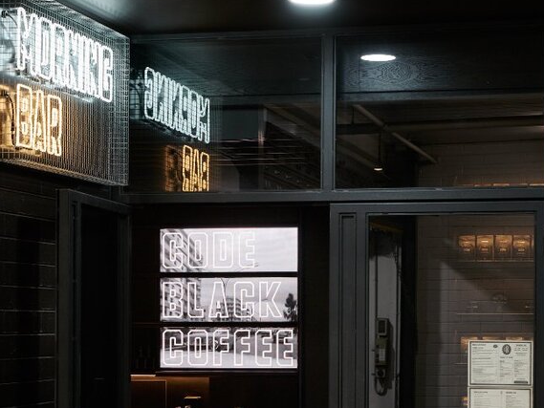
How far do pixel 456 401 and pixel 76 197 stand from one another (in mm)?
2054

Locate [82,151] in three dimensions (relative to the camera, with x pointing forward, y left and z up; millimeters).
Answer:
(5676, 902, 250)

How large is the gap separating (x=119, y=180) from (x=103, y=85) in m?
0.49

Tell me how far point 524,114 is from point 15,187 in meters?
2.41

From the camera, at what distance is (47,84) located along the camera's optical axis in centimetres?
533

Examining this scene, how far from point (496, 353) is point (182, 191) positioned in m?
1.79

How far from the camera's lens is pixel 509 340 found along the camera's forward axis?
5616mm

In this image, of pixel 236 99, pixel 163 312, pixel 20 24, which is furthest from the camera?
pixel 163 312

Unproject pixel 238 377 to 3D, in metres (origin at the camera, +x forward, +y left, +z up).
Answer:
(9.47, 0.27, -1.40)

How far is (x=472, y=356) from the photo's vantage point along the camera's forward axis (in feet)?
18.6

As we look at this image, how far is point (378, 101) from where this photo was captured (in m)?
5.86

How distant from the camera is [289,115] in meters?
5.96

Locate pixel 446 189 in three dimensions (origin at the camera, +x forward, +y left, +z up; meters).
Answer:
(5.70, -0.85, 0.07)

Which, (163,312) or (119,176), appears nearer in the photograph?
(119,176)

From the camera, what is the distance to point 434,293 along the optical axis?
5.69 metres

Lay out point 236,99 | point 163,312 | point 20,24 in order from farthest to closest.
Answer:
point 163,312 > point 236,99 > point 20,24

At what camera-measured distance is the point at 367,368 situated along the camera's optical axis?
18.9 ft

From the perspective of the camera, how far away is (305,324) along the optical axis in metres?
9.42

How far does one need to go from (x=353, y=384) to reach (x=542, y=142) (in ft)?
4.90

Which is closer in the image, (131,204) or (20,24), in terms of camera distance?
(20,24)

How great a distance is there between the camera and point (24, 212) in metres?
5.35

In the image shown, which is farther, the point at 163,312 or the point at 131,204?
the point at 163,312

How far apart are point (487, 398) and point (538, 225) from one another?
2.86 feet
